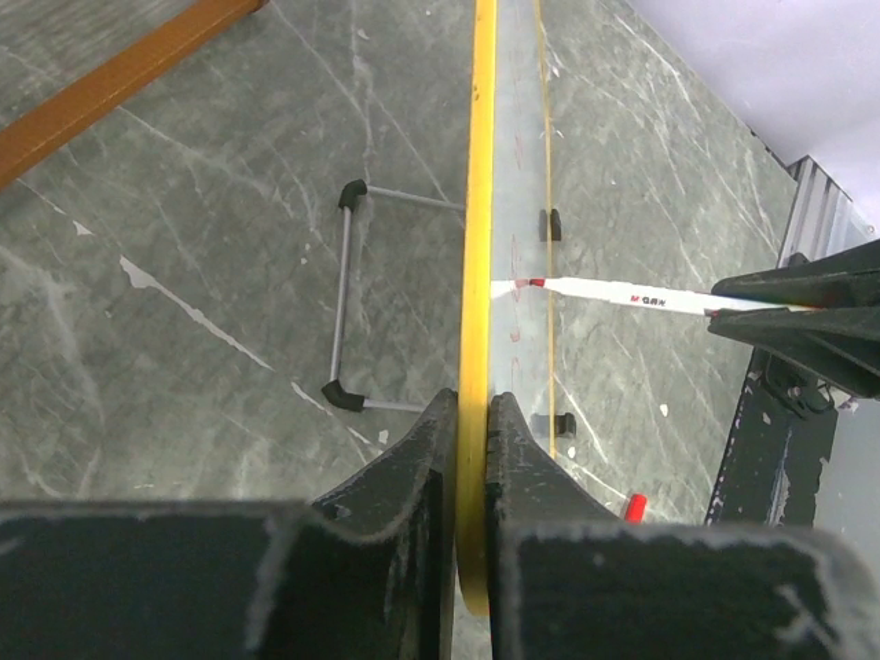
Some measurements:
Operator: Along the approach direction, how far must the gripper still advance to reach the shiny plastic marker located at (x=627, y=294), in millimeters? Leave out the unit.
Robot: 95
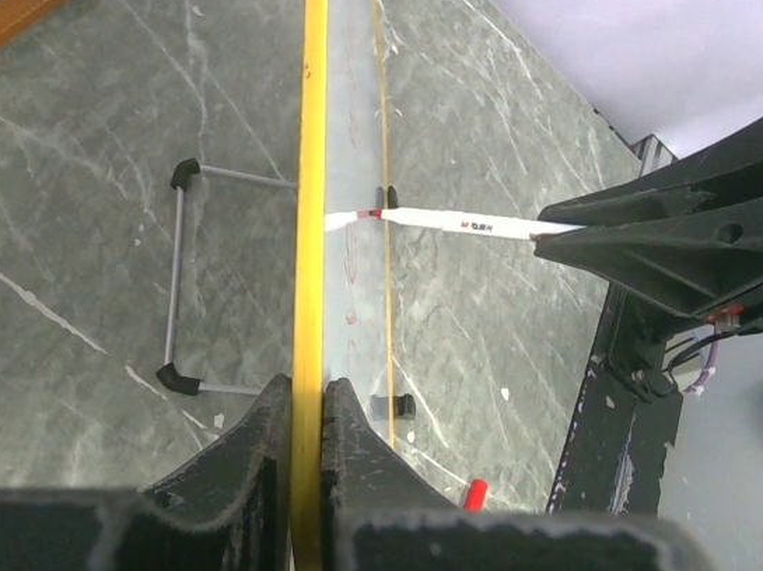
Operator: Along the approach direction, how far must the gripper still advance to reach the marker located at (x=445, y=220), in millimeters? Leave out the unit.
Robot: 137
